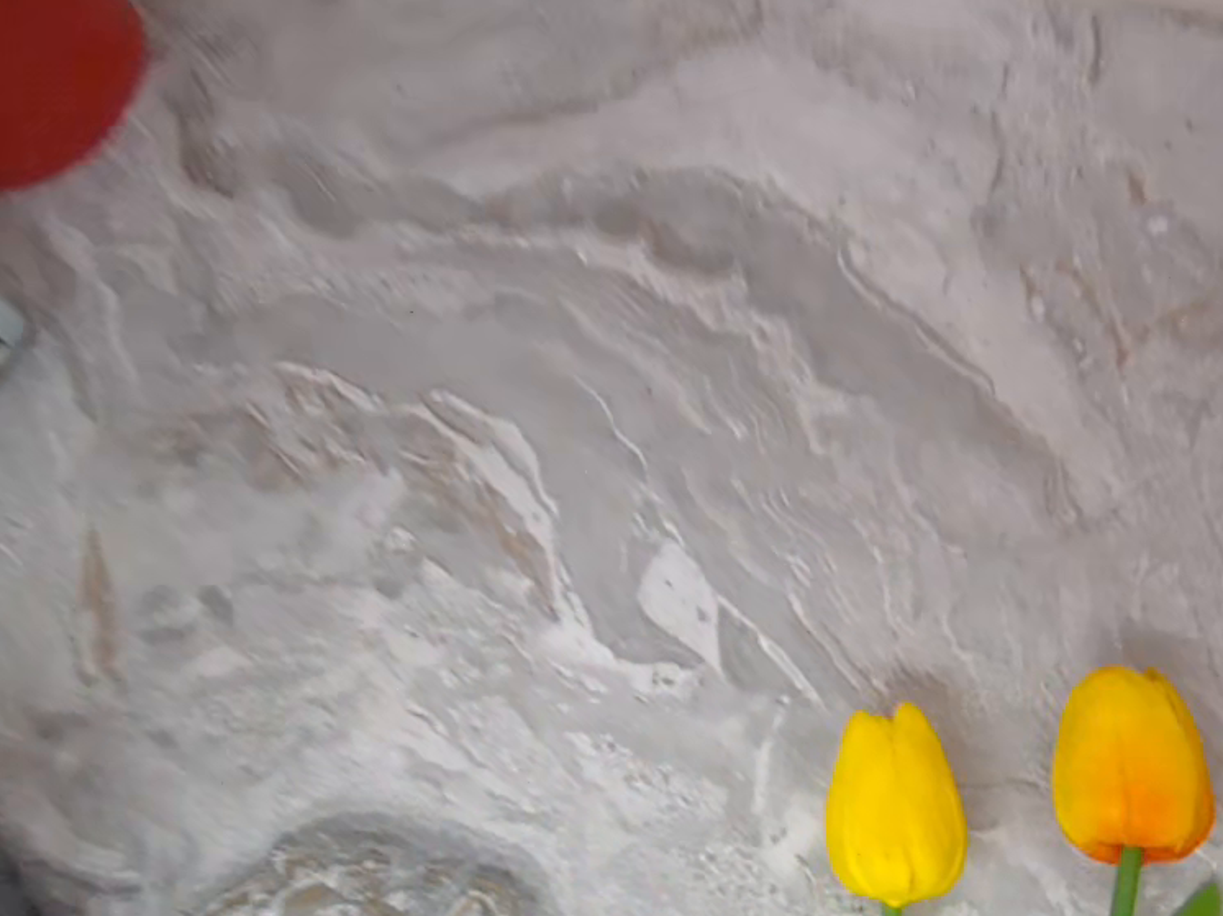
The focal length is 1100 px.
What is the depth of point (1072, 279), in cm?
32.0
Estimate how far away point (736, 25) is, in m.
0.366
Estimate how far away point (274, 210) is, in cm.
37.9
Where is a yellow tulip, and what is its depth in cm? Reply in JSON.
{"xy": [1136, 798], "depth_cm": 25.1}
